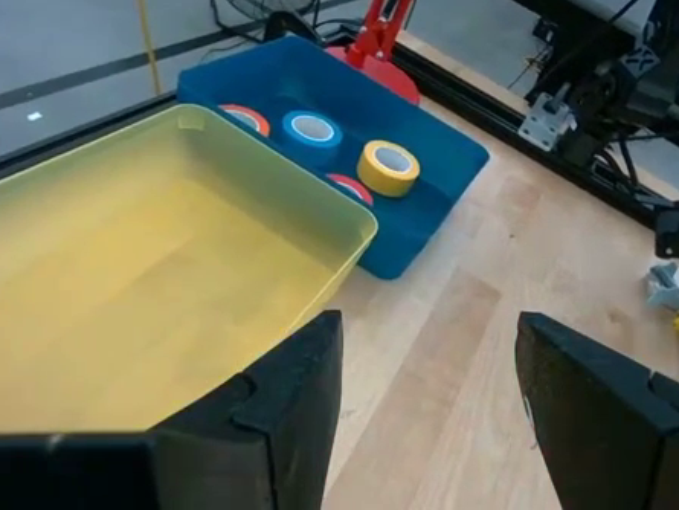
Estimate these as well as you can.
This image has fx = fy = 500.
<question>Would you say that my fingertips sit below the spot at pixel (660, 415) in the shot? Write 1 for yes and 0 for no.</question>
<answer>0</answer>
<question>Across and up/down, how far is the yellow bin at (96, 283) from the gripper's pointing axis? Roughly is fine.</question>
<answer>left 200 millimeters and down 84 millimeters</answer>
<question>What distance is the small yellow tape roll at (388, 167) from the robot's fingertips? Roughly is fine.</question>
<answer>396 millimeters</answer>
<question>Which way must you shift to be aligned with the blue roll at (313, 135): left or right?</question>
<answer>left</answer>
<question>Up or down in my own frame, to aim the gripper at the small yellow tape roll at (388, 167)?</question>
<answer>down</answer>
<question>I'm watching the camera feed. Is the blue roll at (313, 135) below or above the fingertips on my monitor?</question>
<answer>above</answer>
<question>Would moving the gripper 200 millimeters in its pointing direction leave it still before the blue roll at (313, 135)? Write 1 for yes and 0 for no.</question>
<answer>1</answer>
